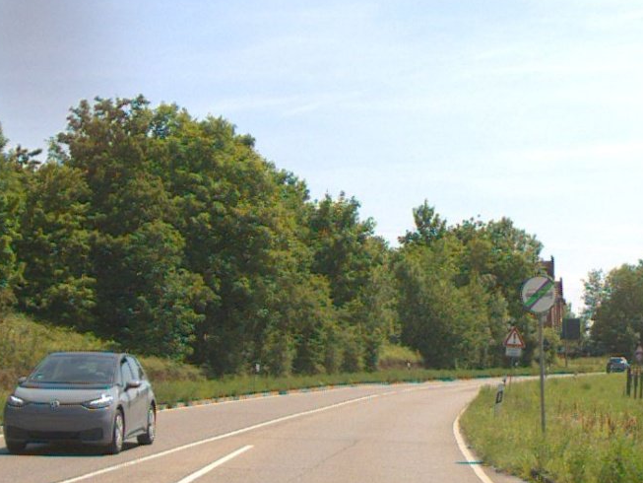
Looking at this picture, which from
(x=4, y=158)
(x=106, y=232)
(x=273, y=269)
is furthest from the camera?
(x=273, y=269)

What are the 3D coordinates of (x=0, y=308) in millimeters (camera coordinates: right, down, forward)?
(-12113, 2391, 59947)

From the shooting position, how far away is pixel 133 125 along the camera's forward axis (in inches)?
2782

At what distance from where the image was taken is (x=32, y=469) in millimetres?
21566

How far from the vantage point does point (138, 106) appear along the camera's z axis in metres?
70.8

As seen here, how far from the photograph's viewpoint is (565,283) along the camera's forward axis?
83.5 ft

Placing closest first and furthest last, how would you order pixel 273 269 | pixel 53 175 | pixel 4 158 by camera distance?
pixel 4 158 → pixel 53 175 → pixel 273 269

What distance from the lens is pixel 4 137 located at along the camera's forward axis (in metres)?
57.1

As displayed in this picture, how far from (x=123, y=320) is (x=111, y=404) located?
46.2m

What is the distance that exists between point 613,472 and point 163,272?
53766 mm

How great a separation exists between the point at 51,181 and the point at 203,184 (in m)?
10.2

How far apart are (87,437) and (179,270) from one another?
47427 mm

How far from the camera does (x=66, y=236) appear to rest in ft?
213

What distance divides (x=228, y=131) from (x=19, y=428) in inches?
1816

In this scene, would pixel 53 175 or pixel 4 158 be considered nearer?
pixel 4 158

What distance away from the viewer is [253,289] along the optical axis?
241 feet

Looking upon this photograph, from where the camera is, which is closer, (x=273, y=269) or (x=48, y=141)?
(x=48, y=141)

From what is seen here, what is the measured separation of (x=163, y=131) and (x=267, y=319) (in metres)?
10.0

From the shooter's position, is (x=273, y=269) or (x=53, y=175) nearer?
(x=53, y=175)

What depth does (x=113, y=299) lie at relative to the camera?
71.3 meters

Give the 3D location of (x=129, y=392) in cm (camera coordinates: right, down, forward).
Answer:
(-312, 233, 2568)

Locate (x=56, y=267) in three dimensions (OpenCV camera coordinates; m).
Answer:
(-10.88, 1.03, 65.32)

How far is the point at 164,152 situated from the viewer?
7148 cm
